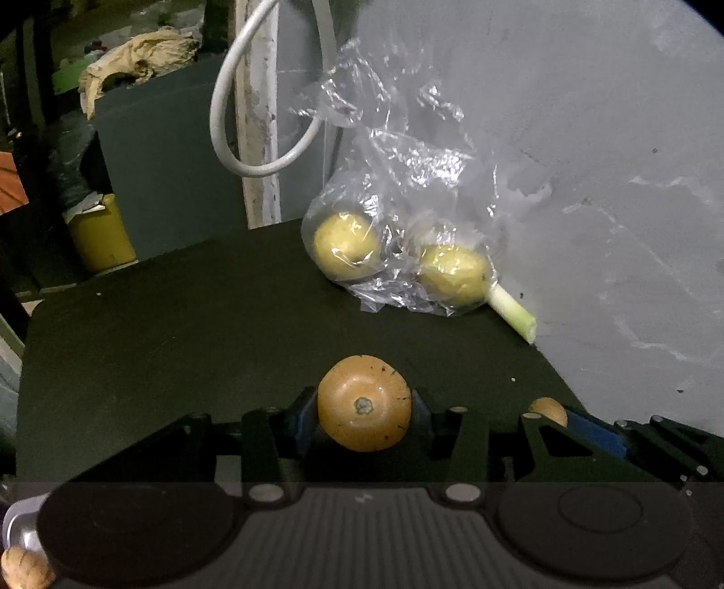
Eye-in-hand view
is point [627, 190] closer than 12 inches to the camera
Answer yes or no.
yes
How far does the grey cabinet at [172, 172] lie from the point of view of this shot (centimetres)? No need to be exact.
It's roughly 77 centimetres from the lens.
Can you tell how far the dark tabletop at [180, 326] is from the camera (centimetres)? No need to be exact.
That's 26 centimetres.
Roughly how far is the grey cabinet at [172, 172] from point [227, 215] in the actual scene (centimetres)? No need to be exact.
Around 24 centimetres.
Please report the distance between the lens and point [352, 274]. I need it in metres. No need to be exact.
Approximately 0.27 metres.
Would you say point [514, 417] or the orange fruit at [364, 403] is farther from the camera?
point [514, 417]
